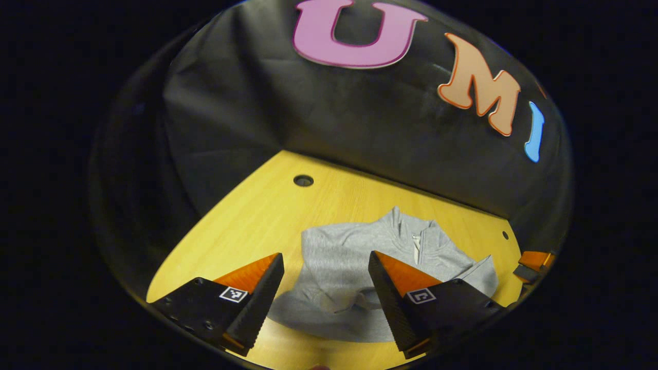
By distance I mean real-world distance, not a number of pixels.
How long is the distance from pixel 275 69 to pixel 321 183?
339 millimetres

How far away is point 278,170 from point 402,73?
0.41 m

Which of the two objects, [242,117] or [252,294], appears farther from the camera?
[242,117]

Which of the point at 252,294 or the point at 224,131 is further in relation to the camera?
the point at 224,131

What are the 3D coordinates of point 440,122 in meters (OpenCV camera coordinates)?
(0.262, -0.173, 0.291)

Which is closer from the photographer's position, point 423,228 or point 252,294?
point 252,294

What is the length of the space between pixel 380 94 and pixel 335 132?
0.15m

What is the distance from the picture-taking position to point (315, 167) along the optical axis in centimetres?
46.7

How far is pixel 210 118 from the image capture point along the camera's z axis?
31.9 centimetres

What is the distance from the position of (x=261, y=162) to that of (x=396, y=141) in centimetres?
38.0

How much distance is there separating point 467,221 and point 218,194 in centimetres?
85.9

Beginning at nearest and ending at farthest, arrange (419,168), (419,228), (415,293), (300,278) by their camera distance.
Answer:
1. (415,293)
2. (300,278)
3. (419,228)
4. (419,168)

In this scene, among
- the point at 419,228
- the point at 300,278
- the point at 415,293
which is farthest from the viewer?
the point at 419,228

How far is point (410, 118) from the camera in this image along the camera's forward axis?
306 mm

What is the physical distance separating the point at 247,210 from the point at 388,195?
35.8 centimetres

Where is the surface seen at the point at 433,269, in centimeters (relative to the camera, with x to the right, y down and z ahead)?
(20.7, 18.4, 23.8)

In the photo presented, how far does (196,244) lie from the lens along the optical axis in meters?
0.21

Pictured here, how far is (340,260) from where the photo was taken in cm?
23.7

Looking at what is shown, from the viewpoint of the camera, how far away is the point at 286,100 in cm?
32.5

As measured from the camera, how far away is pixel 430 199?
451 millimetres

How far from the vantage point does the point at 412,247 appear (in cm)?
28.8

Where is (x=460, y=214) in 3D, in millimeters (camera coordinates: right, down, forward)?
(447, 105, 419)

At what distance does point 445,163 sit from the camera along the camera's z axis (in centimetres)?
36.7
